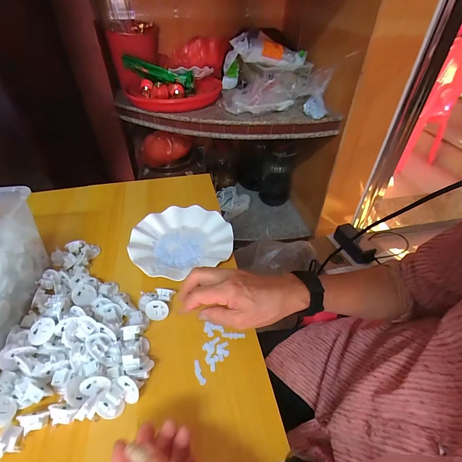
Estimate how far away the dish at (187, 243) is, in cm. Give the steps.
Edge pixels: (127, 245), (233, 245)
Real span ≈ 19.7 cm
Span in the image = 233 - 127 = 106 px
Focal length ≈ 270 px
Depth = focal length × real span / span in the image = 270 × 19.7 / 106 = 50.2 cm
